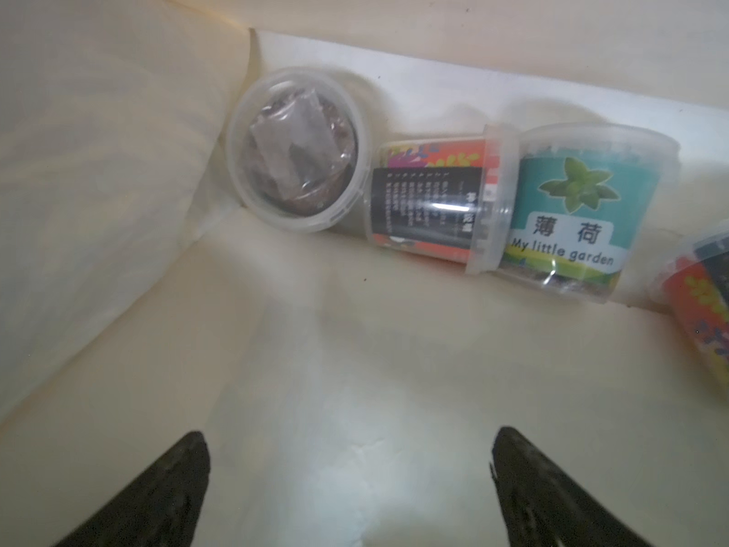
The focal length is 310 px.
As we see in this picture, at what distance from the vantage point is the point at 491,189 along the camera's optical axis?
147 mm

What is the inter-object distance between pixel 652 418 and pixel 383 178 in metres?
0.19

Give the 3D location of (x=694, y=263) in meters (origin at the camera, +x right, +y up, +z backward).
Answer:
(0.150, 0.004, -0.148)

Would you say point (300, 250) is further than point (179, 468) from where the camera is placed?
Yes

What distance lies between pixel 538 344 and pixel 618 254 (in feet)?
0.21

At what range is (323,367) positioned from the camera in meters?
0.19

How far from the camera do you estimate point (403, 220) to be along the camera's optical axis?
169 mm

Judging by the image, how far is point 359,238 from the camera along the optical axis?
19.9 centimetres

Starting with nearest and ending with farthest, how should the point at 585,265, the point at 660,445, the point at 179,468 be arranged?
the point at 179,468 < the point at 585,265 < the point at 660,445

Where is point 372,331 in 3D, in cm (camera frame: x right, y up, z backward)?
(0.5, -3.3, -18.9)

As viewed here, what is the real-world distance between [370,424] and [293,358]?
0.06 meters

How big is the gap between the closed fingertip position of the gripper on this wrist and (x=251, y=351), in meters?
0.12

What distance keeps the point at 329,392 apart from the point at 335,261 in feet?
0.24

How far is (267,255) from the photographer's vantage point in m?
0.20

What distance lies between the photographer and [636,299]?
0.602 ft

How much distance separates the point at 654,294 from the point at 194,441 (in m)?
0.23

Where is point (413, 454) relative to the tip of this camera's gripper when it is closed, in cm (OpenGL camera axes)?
(3.2, -4.5, -7.9)

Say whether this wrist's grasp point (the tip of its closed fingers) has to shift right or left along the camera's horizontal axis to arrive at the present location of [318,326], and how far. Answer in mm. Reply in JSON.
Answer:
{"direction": "left", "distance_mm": 25}

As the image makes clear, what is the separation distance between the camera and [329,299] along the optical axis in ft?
0.63

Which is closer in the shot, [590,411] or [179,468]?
[179,468]

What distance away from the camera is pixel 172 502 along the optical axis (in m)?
0.08

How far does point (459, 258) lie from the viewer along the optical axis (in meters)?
0.17

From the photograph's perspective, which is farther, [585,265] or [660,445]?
[660,445]

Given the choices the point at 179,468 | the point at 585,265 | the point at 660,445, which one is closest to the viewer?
the point at 179,468

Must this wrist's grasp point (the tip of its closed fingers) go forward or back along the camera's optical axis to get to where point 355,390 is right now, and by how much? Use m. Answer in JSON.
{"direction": "forward", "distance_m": 0.087}

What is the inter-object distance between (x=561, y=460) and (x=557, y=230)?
0.12 m

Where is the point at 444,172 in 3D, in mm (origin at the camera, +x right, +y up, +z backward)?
(40, 47, -155)
